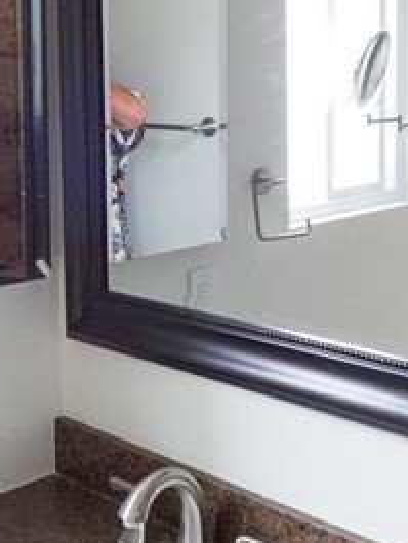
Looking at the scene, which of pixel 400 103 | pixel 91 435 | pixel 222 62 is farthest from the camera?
pixel 91 435

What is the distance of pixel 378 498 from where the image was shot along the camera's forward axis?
4.01ft

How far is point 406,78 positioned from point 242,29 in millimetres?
275

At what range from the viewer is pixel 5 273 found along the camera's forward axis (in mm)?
1504

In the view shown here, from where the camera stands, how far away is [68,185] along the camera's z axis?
150cm

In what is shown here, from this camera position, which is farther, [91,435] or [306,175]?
[91,435]

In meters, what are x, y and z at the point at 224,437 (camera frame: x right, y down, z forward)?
(0.03, 0.24, 1.40)

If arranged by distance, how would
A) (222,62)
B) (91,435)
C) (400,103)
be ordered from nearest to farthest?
(400,103)
(222,62)
(91,435)

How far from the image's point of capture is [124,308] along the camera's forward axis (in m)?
1.48

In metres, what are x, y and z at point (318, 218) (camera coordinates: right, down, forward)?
(0.15, -0.07, 1.25)

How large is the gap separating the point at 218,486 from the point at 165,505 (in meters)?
0.13

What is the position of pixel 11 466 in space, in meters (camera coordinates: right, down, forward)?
(-0.32, 0.32, 1.61)

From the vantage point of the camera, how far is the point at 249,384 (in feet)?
4.34

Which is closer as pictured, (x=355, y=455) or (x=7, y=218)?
(x=355, y=455)

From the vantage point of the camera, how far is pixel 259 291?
4.32 ft

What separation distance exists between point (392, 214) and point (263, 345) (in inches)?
10.6

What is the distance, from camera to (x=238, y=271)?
1.34 metres

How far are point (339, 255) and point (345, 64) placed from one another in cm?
25

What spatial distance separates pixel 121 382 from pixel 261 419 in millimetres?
298

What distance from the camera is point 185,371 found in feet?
4.66

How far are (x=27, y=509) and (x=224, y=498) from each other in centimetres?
35

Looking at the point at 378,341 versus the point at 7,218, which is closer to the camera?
the point at 378,341

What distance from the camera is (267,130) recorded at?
128 centimetres
